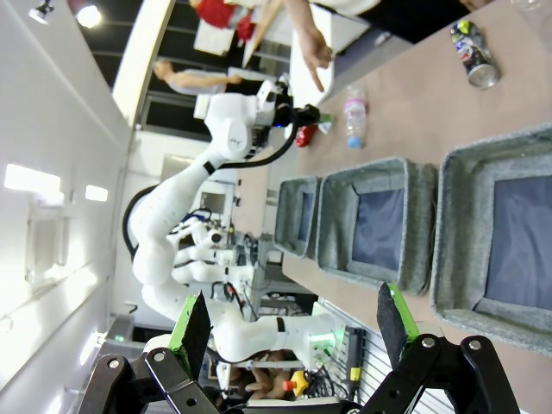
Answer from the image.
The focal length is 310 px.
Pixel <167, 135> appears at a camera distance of 6.1m.
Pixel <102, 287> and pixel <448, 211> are 5.2m apart.
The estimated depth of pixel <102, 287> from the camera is 4.5m.
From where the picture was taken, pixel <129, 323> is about 4.7m away.
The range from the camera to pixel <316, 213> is 0.8m.
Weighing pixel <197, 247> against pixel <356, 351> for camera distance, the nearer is pixel <356, 351>.
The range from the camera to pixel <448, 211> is 0.4m.
